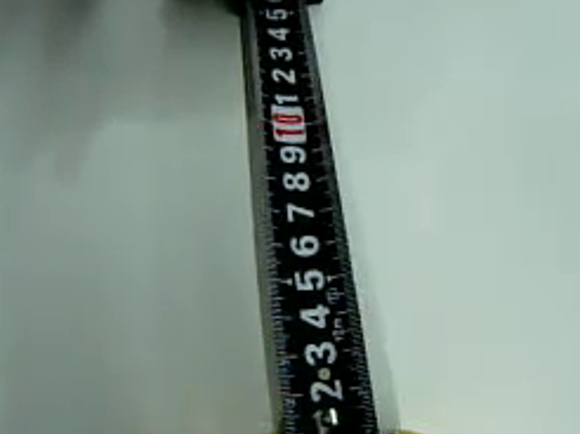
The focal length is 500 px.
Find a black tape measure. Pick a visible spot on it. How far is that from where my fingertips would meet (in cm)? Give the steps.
Where the fingertips would meet: at (354, 415), depth: about 12.5 cm
Black tape measure: at (328, 430), depth: about 10.7 cm
Forward = object depth - fingertip depth = 10.7 - 12.5 = -1.8 cm
Right of the fingertips: about -0.7 cm
Down from the fingertips: about -0.5 cm
Total distance = sqrt(forward^2 + right^2 + down^2) = sqrt((-1.8)^2 + (-0.7)^2 + (-0.5)^2) = 2.0 cm
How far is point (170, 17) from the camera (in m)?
0.187
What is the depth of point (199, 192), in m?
0.156
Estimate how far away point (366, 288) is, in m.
0.142
